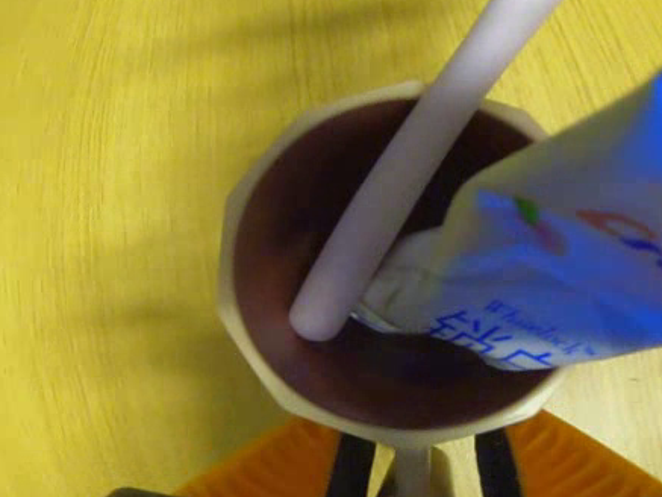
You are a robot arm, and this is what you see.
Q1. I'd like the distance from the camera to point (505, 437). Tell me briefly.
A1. It's about 10.4 centimetres away.

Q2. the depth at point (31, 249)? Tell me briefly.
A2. Maybe 22.3 centimetres.

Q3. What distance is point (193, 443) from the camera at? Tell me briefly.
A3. Point (193, 443) sits about 19.1 centimetres away.

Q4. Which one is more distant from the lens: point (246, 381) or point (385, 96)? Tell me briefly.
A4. Point (246, 381) is more distant.

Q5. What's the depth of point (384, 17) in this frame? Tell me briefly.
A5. Depth: 20.2 centimetres.

